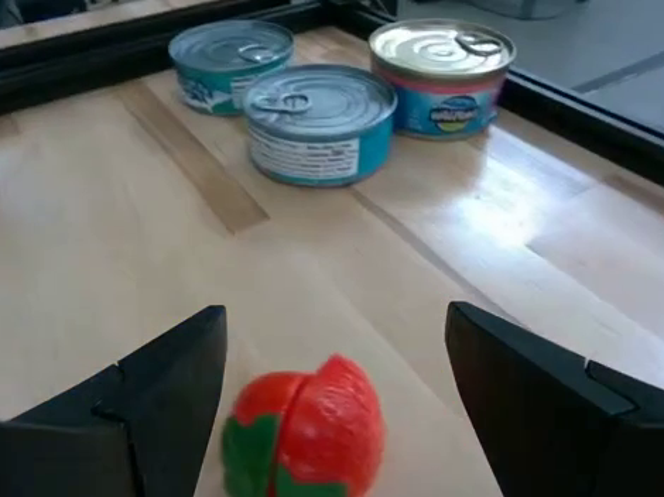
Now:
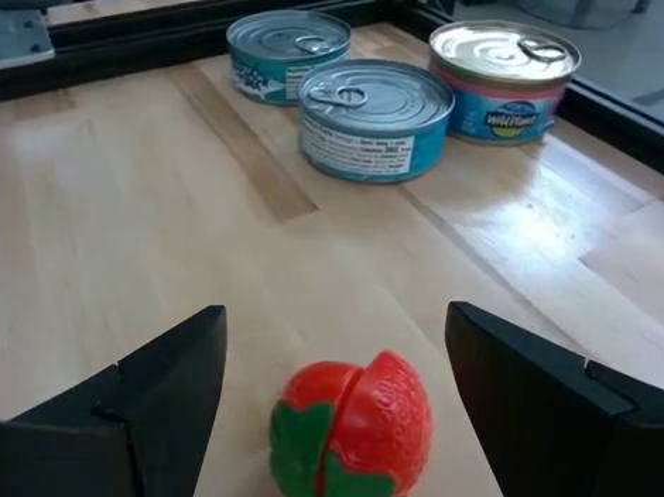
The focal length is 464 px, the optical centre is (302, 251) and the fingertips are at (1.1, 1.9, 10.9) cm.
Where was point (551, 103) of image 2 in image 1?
[491, 96]
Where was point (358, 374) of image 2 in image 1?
[304, 383]
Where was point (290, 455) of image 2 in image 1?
[240, 471]
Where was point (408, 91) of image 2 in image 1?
[352, 93]
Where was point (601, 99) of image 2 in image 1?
[539, 88]
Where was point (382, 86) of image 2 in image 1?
[325, 91]
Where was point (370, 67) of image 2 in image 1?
[314, 72]
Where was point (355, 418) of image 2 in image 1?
[302, 427]
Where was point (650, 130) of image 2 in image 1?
[588, 115]
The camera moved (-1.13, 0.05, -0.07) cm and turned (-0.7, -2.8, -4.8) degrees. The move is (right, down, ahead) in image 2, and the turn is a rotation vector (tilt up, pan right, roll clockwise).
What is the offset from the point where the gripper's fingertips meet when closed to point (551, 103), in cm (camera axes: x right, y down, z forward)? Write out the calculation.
In image 1: (491, 96)
Lens distortion: small
Without the rotation = (491, 96) rotated by (0.7, 2.8, 4.8) degrees = (532, 104)
Shift in x = 532 - 551 = -19 px
Pixels from centre = 532 - 302 = 230 px
Depth = (focal length * move right - pixels from centre * move ahead) / shift = (464 * (-1.13) - 230 * (-0.07)) / (-19) = (-524.32 - (-16.1)) / (-19) = -508.22 / (-19) = 26.7 cm
Right of the camera ~ 14.5 cm
Down from the camera ~ -8.6 cm
Offset = (right, down, depth) - fingertips = (14.5, -8.6, 26.7) - (1.1, 1.9, 10.9) = (13.4, -10.5, 15.8) cm
Is that point where the fingertips would close? no
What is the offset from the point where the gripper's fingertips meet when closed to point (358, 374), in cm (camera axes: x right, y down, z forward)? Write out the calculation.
In image 1: (304, 383)
Lens distortion: small
Without the rotation = (304, 383) rotated by (0.7, 2.8, 4.8) degrees = (316, 378)
Shift in x = 316 - 358 = -42 px
Pixels from centre = 316 - 302 = 14 px
Depth = (focal length * move right - pixels from centre * move ahead) / shift = (464 * (-1.13) - 14 * (-0.07)) / (-42) = (-524.32 - (-0.98)) / (-42) = -523.34 / (-42) = 12.5 cm
Right of the camera = (x - centre x) * depth / focal length = (358 - 302) * 12.5 / 464 = 1.5 cm
Down from the camera = (y - centre y) * depth / focal length = (374 - 251) * 12.5 / 464 = 3.3 cm
Offset = (right, down, depth) - fingertips = (1.5, 3.3, 12.5) - (1.1, 1.9, 10.9) = (0.4, 1.4, 1.6) cm
Is that point where the fingertips would close? no
